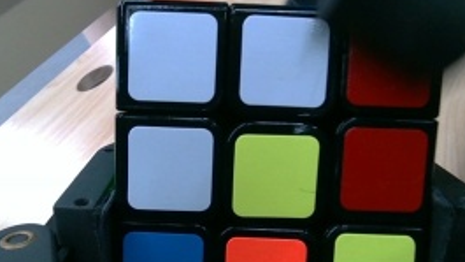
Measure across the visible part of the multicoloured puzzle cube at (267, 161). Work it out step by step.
Real size ≈ 6.4 cm
Edges: (116, 154), (431, 169)
Size in pixels = √((431 - 116)² + (169 - 154)²) = 315 px
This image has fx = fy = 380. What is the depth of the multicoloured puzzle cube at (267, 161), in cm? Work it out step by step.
Depth = focal length · real size / size in pixels = 380 · 6.4 / 315 = 7.7 cm
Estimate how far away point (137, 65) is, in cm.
7.6
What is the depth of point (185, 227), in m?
0.079
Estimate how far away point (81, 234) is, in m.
0.074
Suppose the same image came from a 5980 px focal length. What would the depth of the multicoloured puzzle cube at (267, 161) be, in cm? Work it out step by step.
Depth = focal length · real size / size in pixels = 5980 · 6.4 / 315 = 121.5 cm
